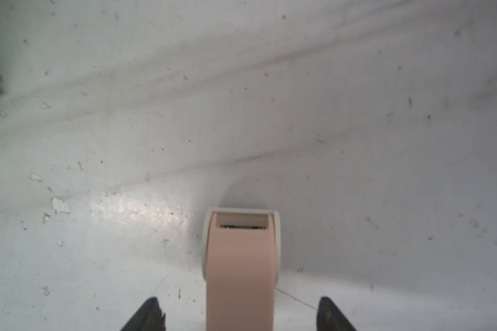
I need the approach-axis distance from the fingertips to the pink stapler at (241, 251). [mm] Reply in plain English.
To be level with the pink stapler at (241, 251), the gripper must still advance 5 millimetres.

